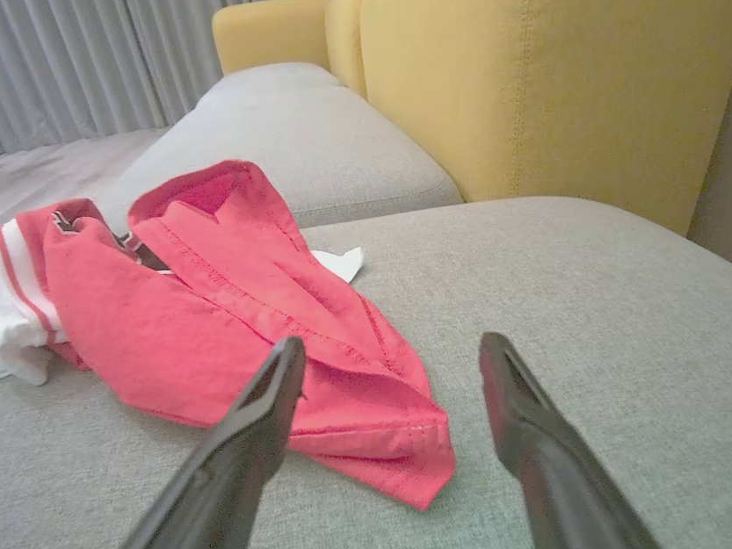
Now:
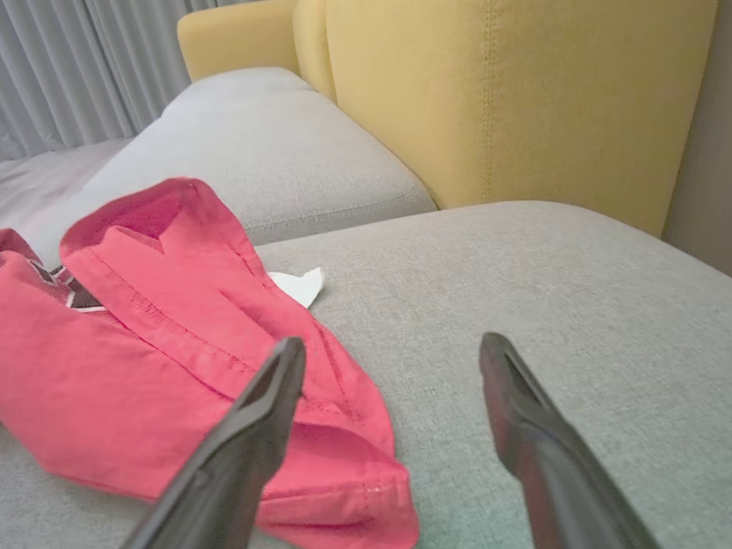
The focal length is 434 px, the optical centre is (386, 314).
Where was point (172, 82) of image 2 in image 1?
[205, 75]
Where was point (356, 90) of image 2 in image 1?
[388, 86]
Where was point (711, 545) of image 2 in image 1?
[716, 495]
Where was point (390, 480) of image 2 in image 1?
[432, 420]
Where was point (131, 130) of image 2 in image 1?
[163, 121]
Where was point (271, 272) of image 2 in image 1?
[314, 251]
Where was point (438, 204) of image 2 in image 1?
[466, 197]
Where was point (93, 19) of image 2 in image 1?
[131, 11]
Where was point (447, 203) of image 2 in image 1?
[475, 197]
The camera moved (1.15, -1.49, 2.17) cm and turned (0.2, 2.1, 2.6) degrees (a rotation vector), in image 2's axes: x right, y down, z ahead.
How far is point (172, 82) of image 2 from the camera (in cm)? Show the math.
Match in image 1: (205, 75)
Lens distortion: small
Corrected for the turn = (205, 75) rotated by (-0.2, -2.1, -2.6) degrees = (176, 82)
Parallax in x = 176 - 172 = 4 px, too small to triangulate
Depth by eye ≈ 304.3 cm
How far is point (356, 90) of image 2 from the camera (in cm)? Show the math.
Match in image 1: (388, 86)
Lens distortion: small
Corrected for the turn = (388, 86) rotated by (-0.2, -2.1, -2.6) degrees = (362, 88)
Parallax in x = 362 - 356 = 6 px, too small to triangulate
Depth by eye ≈ 103.4 cm
